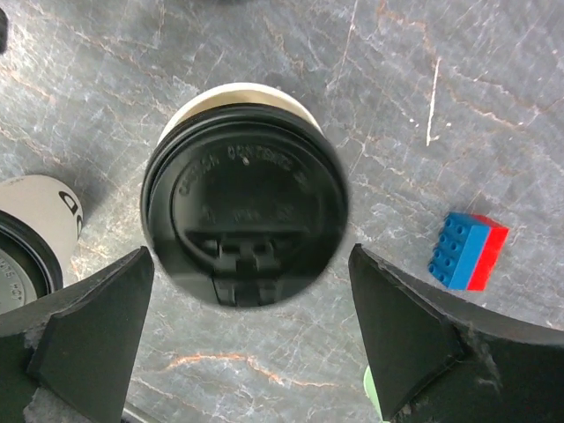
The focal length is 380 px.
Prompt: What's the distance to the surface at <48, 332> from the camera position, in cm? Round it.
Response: 7 centimeters

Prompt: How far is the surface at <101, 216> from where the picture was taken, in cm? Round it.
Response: 29 centimeters

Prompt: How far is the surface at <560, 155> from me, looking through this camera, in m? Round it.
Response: 0.37 meters

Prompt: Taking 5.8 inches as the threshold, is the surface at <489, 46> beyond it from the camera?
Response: yes

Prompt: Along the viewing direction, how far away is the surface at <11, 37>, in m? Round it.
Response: 0.24 meters

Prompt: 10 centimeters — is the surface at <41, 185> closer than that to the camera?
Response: no

